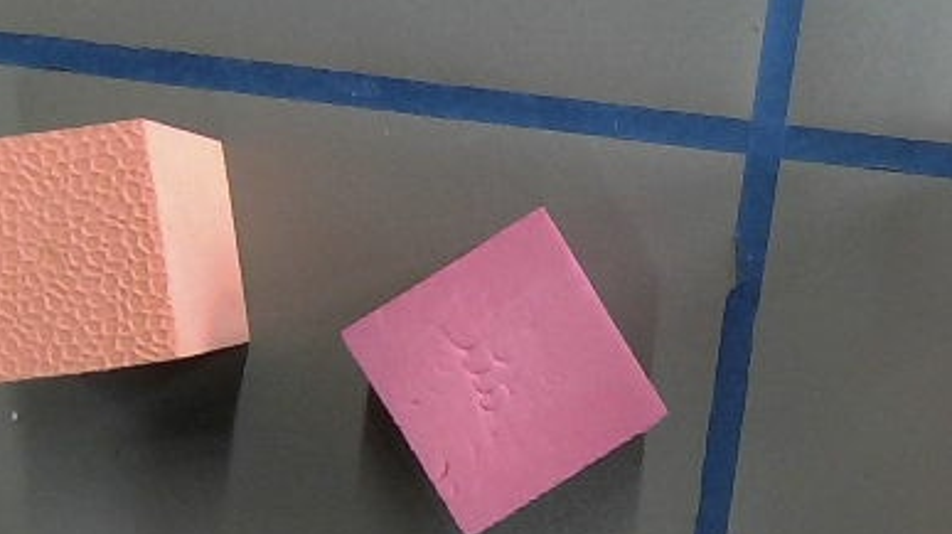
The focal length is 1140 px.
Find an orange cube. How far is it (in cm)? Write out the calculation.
Location: (82, 252)
Endpoints: (64, 129), (97, 370)
Size in pixels = √((97 - 64)² + (370 - 129)²) = 243 px
True size ≈ 6.0 cm
Distance from the camera = focal length × true size / size in pixels = 1140 × 6.0 / 243 = 28.1 cm
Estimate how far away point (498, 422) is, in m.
0.284
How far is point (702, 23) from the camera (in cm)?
33.2
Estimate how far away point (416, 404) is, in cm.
28.5
